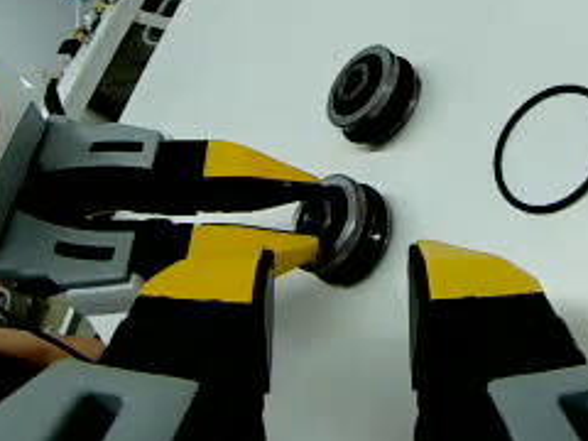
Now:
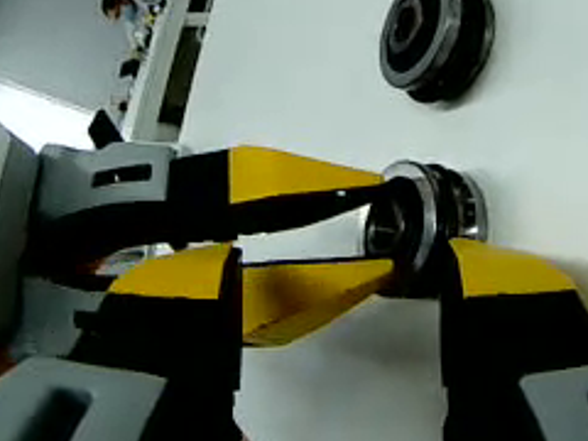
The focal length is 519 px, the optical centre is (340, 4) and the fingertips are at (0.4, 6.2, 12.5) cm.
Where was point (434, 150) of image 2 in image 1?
[354, 177]
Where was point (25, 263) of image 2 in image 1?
[19, 200]
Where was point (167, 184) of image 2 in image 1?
[154, 159]
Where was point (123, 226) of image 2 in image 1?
[113, 188]
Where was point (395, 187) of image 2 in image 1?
[329, 191]
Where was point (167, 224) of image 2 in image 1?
[152, 192]
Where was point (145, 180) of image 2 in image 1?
[136, 152]
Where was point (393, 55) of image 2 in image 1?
[339, 101]
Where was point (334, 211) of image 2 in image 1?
[277, 202]
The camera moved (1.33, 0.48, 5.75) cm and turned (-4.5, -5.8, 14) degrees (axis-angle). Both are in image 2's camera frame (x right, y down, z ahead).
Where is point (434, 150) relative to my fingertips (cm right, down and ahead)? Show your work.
Match in image 1: (354, 177)
Lens distortion: too large to triangulate
Depth: about 16.7 cm
Right of the camera: about 3.1 cm
Down from the camera: about 4.9 cm
Offset = (right, down, depth) - fingertips = (3.1, 4.9, 16.7) - (0.4, 6.2, 12.5) = (2.7, -1.3, 4.2) cm
Would closing now pinch that exact spot? no
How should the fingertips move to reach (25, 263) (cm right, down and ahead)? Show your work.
Match in image 1: (19, 200)
Lens distortion: too large to triangulate
Depth: about 14.0 cm
Right of the camera: about -11.0 cm
Down from the camera: about 9.0 cm
Offset = (right, down, depth) - fingertips = (-11.0, 9.0, 14.0) - (0.4, 6.2, 12.5) = (-11.4, 2.8, 1.5) cm
Would closing now pinch that exact spot? no
